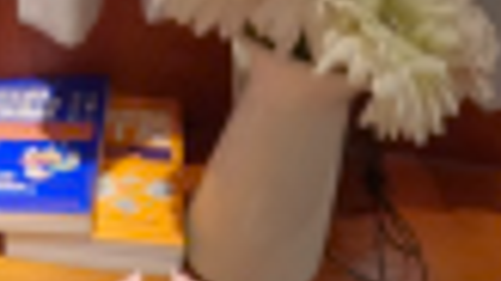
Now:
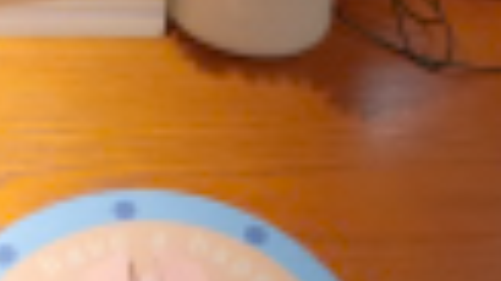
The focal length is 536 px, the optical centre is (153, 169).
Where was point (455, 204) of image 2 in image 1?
out of view
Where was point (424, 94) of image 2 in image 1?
out of view
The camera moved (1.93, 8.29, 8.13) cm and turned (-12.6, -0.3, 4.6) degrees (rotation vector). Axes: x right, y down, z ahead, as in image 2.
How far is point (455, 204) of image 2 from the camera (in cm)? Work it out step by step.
Same point in image 1: out of view, so can't triangulate
Depth by eye ≈ 29.4 cm
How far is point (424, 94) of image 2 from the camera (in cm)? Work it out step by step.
Same point in image 1: out of view, so can't triangulate
Depth by eye ≈ 35.7 cm
